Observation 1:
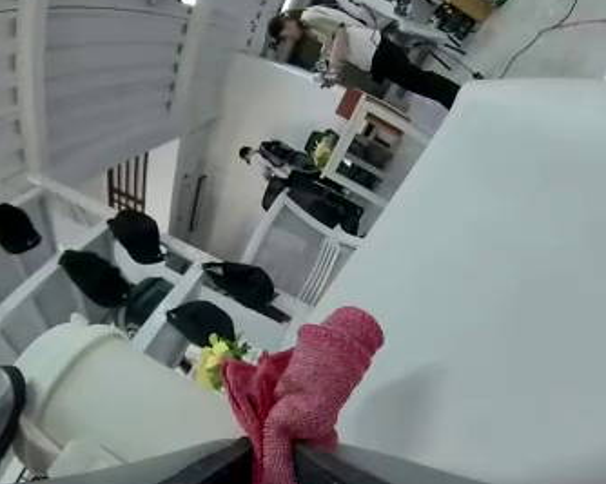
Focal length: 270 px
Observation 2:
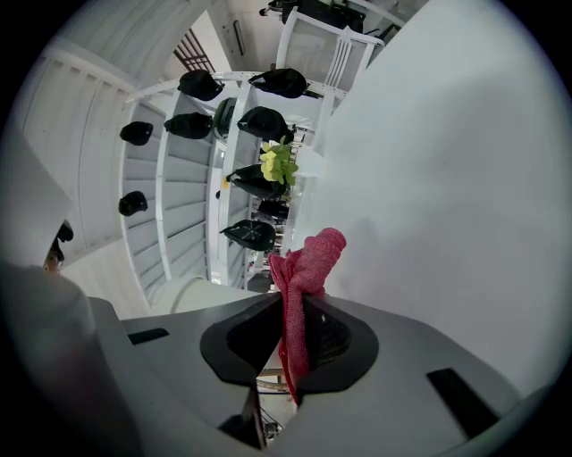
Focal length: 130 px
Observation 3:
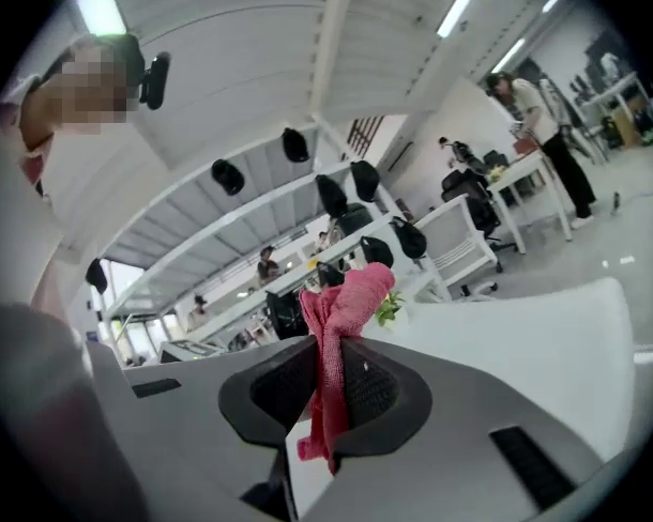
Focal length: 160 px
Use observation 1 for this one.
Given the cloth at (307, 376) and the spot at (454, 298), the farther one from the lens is the spot at (454, 298).
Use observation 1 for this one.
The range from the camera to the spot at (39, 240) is 747 mm.
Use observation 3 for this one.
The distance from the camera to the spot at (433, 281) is 862 mm.
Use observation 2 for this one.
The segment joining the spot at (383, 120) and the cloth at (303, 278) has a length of 176 mm.
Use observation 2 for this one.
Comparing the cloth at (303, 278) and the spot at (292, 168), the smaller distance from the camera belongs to the cloth at (303, 278).
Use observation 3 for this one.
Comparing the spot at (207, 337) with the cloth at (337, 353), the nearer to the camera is the cloth at (337, 353).
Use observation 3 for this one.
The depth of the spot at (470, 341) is 236 mm.
